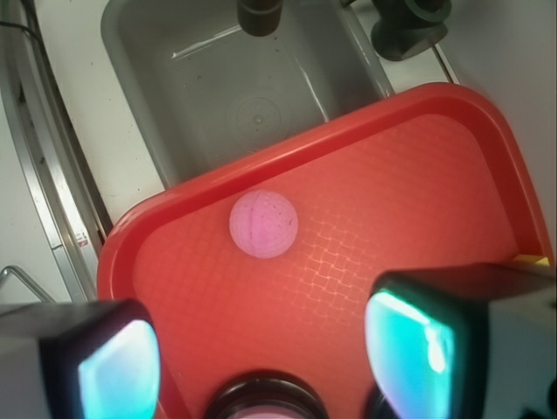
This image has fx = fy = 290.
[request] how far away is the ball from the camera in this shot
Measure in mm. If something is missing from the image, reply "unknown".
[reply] Depth: 163 millimeters.
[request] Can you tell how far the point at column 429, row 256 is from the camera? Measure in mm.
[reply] About 196 millimeters.
